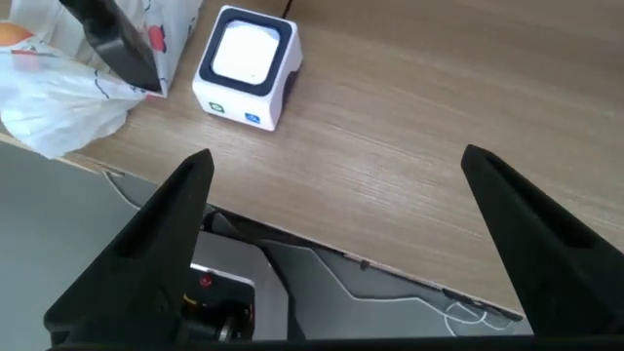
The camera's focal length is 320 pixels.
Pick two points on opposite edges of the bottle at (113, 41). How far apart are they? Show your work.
True span ≈ 5.0 cm
Edges: (98, 54), (133, 26)
Span in pixels = √((133 - 98)² + (54 - 26)²) = 45 px
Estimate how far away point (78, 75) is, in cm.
34.9
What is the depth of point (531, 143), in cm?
38.0
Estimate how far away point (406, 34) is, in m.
0.423
